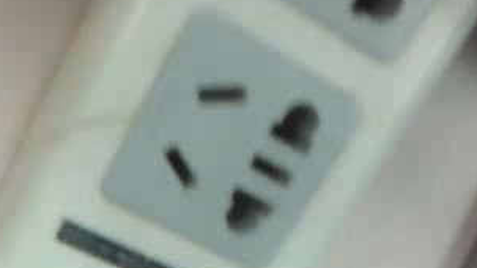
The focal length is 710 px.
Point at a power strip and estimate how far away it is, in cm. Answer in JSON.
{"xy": [269, 30], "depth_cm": 11.4}
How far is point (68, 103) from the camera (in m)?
0.116
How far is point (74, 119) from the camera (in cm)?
11.5
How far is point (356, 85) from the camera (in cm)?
12.0
